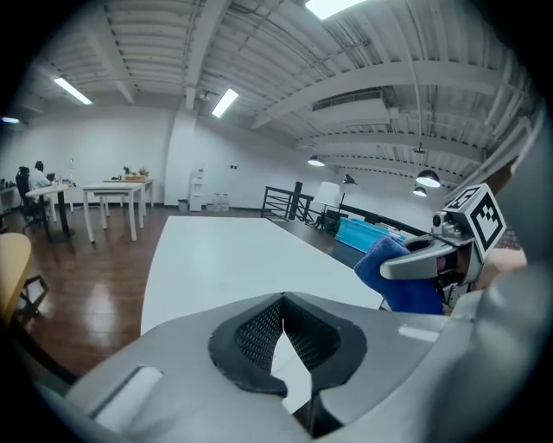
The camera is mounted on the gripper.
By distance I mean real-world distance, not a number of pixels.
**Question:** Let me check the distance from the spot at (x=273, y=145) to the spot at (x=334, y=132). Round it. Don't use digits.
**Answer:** one hundred ninety-eight centimetres

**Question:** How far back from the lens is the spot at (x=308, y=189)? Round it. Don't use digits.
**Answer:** five hundred six centimetres

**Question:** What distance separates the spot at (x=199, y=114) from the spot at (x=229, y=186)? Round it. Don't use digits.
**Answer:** two hundred twenty-three centimetres

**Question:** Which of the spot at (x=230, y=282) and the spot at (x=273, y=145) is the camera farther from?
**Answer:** the spot at (x=273, y=145)

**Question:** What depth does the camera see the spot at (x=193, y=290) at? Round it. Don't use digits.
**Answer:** twenty-two centimetres

